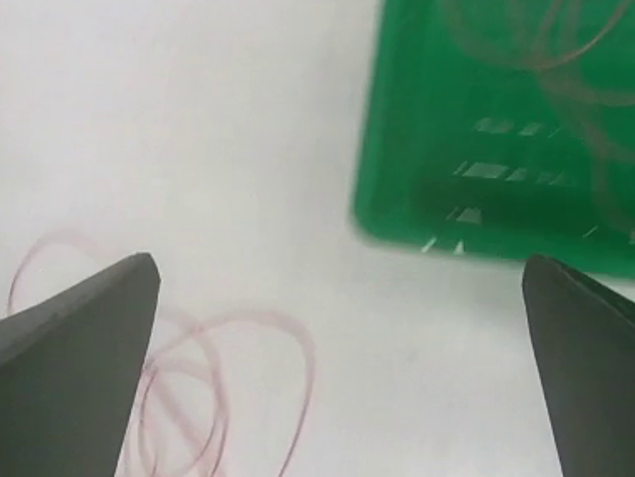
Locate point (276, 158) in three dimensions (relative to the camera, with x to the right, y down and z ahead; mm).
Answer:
(-29, -56, 450)

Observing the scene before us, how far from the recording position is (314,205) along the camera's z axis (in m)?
0.439

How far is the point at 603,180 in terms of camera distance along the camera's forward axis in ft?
1.200

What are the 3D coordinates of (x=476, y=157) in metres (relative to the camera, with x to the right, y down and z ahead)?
(0.096, -0.050, 0.393)

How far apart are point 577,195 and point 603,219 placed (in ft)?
0.065

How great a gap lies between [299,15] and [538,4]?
0.160 meters

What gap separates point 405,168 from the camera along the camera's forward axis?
39.3 centimetres

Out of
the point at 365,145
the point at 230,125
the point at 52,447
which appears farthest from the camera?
the point at 230,125

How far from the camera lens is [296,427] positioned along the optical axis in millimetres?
441

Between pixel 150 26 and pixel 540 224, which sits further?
pixel 150 26

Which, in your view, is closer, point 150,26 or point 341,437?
point 341,437

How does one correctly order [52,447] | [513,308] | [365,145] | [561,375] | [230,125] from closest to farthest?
[52,447]
[561,375]
[365,145]
[513,308]
[230,125]

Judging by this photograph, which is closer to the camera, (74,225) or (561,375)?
(561,375)

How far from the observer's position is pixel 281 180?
0.449 metres

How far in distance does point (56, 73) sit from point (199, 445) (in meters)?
0.310

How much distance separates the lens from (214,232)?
466mm

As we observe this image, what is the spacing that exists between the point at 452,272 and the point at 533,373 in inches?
2.98

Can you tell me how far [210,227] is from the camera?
0.467 metres

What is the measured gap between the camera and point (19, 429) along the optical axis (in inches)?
3.57

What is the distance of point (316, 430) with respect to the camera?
1.428 ft

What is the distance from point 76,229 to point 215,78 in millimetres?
162

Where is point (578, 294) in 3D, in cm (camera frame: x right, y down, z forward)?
(4.7, 1.0, 11.7)

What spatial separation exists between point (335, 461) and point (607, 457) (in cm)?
34.4
